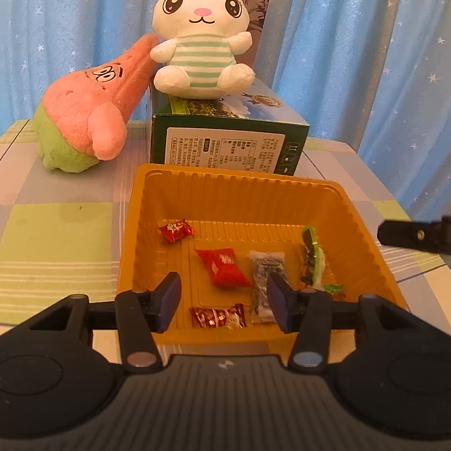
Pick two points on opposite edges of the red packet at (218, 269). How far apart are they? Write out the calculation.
Physical span: about 2.9 cm
Edge pixels: (209, 275), (235, 261)
Apparent span = sqrt((235 - 209)^2 + (275 - 261)^2) = 30 px
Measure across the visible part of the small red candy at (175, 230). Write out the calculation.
Physical span: about 3.5 cm
Edge pixels: (162, 235), (190, 225)
Apparent span = sqrt((190 - 162)^2 + (235 - 225)^2) = 30 px
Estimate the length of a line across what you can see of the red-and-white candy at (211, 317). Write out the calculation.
Physical span: about 5.1 cm
Edge pixels: (191, 319), (245, 315)
Apparent span = sqrt((245 - 191)^2 + (319 - 315)^2) = 54 px
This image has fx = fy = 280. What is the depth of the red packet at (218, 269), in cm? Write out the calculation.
Depth = focal length * physical span / apparent span = 280 * 2.9 / 30 = 27.1 cm
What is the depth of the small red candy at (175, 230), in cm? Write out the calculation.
Depth = focal length * physical span / apparent span = 280 * 3.5 / 30 = 32.7 cm
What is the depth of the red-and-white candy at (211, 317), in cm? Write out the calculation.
Depth = focal length * physical span / apparent span = 280 * 5.1 / 54 = 26.4 cm
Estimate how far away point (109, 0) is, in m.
0.49
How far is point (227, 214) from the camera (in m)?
0.36
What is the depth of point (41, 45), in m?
0.52
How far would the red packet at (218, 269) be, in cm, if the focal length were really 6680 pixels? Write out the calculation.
Depth = focal length * physical span / apparent span = 6680 * 2.9 / 30 = 645.7 cm
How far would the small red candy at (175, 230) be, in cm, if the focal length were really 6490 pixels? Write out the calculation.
Depth = focal length * physical span / apparent span = 6490 * 3.5 / 30 = 757.2 cm
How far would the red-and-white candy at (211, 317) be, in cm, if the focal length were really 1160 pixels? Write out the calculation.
Depth = focal length * physical span / apparent span = 1160 * 5.1 / 54 = 109.6 cm
